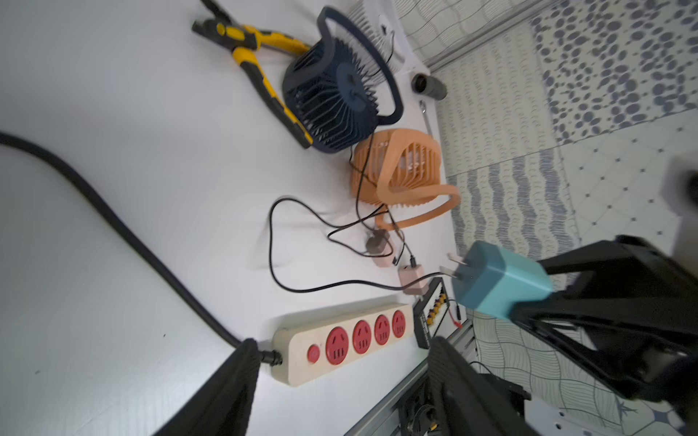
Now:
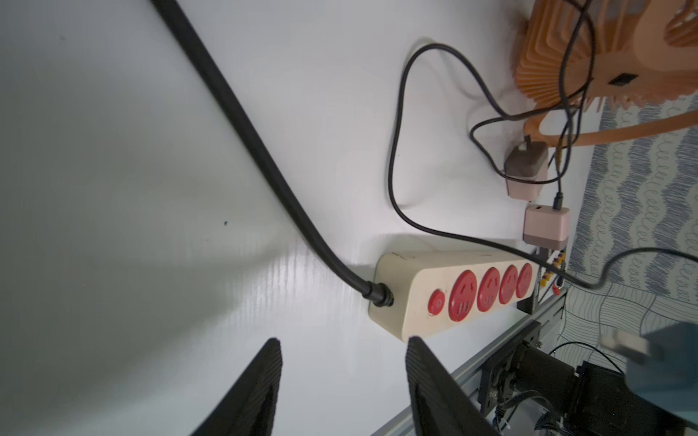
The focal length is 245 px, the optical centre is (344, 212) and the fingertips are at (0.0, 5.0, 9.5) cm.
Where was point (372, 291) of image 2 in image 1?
[265, 356]
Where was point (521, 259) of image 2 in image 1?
[393, 308]
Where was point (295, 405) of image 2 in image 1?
out of view
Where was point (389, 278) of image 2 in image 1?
[279, 345]
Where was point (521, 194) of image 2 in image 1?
[383, 264]
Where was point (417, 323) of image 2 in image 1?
[301, 371]
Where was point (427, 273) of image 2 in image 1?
[301, 335]
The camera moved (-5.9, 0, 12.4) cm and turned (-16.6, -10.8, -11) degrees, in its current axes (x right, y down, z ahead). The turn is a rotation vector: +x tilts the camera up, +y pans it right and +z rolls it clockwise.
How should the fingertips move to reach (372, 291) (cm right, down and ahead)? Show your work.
Match in image 1: (265, 356)
Lens distortion: small
With the camera's turn undone = (265, 356) rotated by (16.6, 10.8, 11) degrees = (303, 258)
Parallax in x = 303 - 372 = -69 px
Pixels from centre = 303 - 344 = -41 px
Depth = (focal length · move right - pixels from centre · move ahead) / parallax = (245 · (-5.9) - (-41) · 12.4) / (-69) = (-1445.5 - (-508.4)) / (-69) = -937.1 / (-69) = 13.6 cm
Right of the camera ≈ 1.6 cm
Down from the camera ≈ 4.2 cm
From the fingertips = (right, down, depth) - fingertips = (1.6, 4.2, 13.6) - (0.0, 5.0, 9.5) = (1.6, -0.8, 4.1) cm
Would closing now pinch that exact spot? no
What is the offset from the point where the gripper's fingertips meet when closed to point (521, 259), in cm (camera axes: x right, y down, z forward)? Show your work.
Match in image 1: (393, 308)
Lens distortion: small
With the camera's turn undone = (393, 308) rotated by (16.6, 10.8, 11) degrees = (425, 247)
Parallax in x = 425 - 521 = -96 px
Pixels from centre = 425 - 344 = 81 px
Depth = (focal length · move right - pixels from centre · move ahead) / parallax = (245 · (-5.9) - 81 · 12.4) / (-96) = (-1445.5 - 1004.4) / (-96) = -2449.9 / (-96) = 25.5 cm
Right of the camera ≈ 18.5 cm
Down from the camera ≈ 4.6 cm
From the fingertips = (right, down, depth) - fingertips = (18.5, 4.6, 25.5) - (0.0, 5.0, 9.5) = (18.5, -0.4, 16.0) cm
Would closing now pinch that exact spot? no
